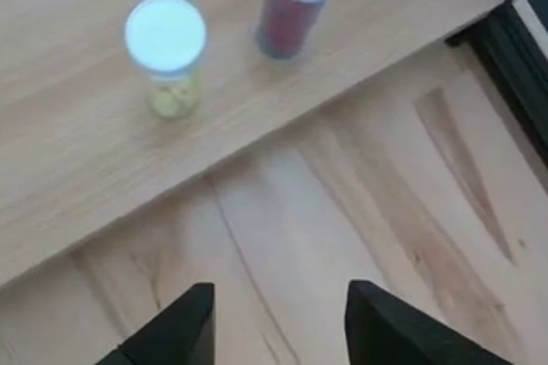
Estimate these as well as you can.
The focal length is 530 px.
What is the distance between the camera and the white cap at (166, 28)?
171 millimeters
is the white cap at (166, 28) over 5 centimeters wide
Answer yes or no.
No
